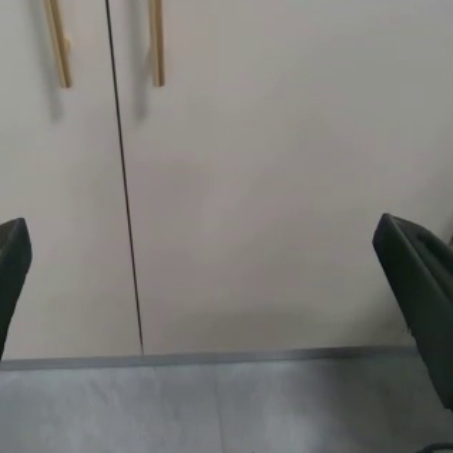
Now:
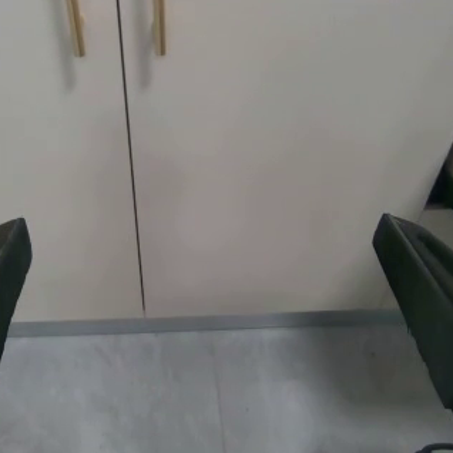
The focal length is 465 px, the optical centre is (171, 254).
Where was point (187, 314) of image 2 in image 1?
[188, 351]
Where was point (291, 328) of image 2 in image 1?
[300, 360]
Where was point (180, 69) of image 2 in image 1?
[181, 98]
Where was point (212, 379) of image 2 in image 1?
[216, 419]
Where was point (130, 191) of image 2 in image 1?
[125, 229]
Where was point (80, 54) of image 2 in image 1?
[66, 85]
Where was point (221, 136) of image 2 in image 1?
[227, 170]
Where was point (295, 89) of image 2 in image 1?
[311, 119]
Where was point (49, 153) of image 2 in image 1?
[34, 189]
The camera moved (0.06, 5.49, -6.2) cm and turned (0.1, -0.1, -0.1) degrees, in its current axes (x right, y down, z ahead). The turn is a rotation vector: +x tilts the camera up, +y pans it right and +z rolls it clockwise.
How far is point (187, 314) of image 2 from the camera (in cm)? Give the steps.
In image 1: (188, 351)
Lens distortion: small
Without the rotation = (188, 351) rotated by (-0.1, 0.1, 0.1) degrees = (189, 352)
Disparity in y = 352 - 314 = 38 px
Pixels from centre = 352 - 254 = 98 px
Depth = (focal length * move down - pixels from centre * move ahead) / disparity = (465 * 5.49 - 98 * (-6.2)) / 38 = (2552.85 - (-607.6)) / 38 = 3160.45 / 38 = 83.2 cm
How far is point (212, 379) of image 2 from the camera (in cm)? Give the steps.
In image 1: (216, 419)
Lens distortion: small
Without the rotation = (216, 419) rotated by (-0.1, 0.1, 0.1) degrees = (217, 420)
Disparity in y = 420 - 379 = 41 px
Pixels from centre = 420 - 254 = 166 px
Depth = (focal length * move down - pixels from centre * move ahead) / disparity = (465 * 5.49 - 166 * (-6.2)) / 41 = (2552.85 - (-1029.2)) / 41 = 3582.05 / 41 = 87.4 cm
